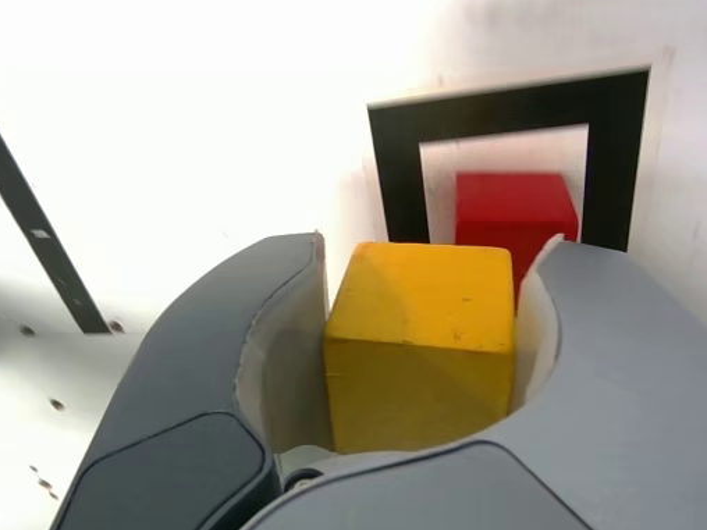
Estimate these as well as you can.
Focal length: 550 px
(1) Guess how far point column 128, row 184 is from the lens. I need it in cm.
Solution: I'd estimate 24.8 centimeters.
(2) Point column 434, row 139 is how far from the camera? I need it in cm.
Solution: 21.5 centimeters or so.
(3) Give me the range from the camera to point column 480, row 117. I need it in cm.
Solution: Its depth is about 20.8 centimeters.
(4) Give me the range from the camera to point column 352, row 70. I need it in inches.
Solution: Around 8.1 inches.
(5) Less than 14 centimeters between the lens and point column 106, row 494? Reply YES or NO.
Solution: YES.
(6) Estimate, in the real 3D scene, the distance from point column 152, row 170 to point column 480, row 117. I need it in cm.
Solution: About 14.3 centimeters.
